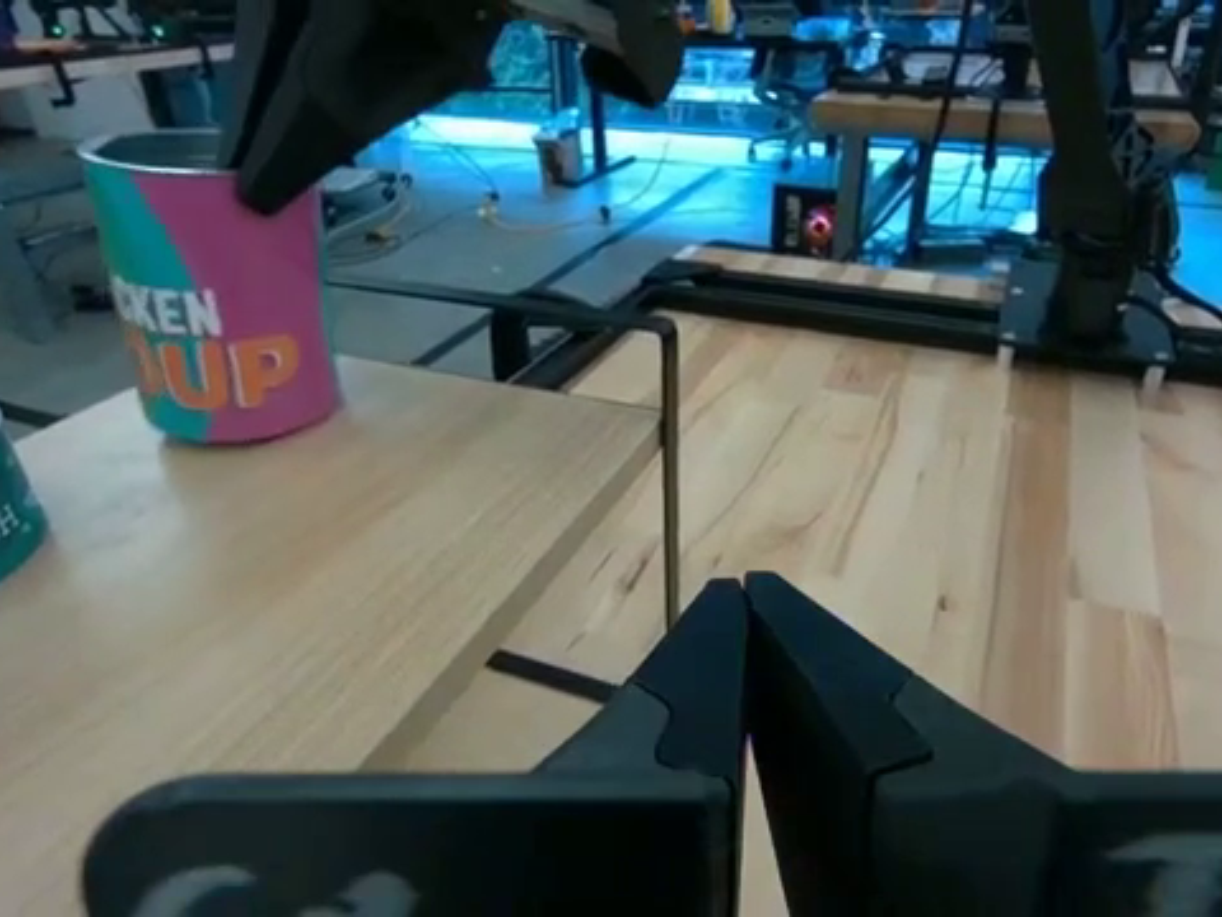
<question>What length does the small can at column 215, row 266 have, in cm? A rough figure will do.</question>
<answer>Around 10 centimeters.</answer>
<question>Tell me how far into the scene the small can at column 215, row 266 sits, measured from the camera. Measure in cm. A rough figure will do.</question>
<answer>Around 23 centimeters.</answer>
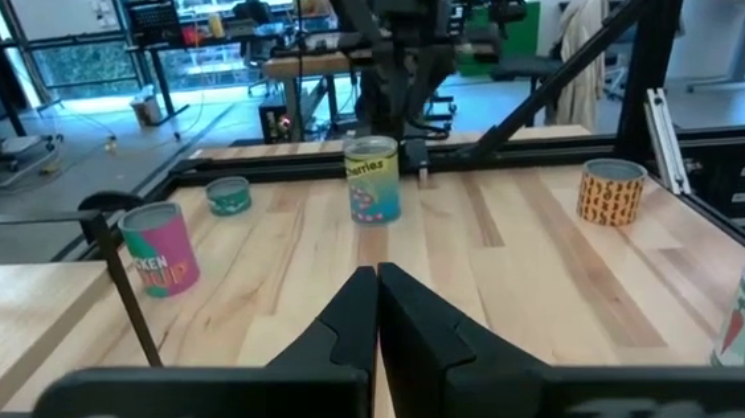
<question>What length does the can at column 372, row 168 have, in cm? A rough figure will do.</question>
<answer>Around 11 centimeters.</answer>
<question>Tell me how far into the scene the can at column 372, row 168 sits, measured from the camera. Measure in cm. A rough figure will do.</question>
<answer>Around 52 centimeters.</answer>
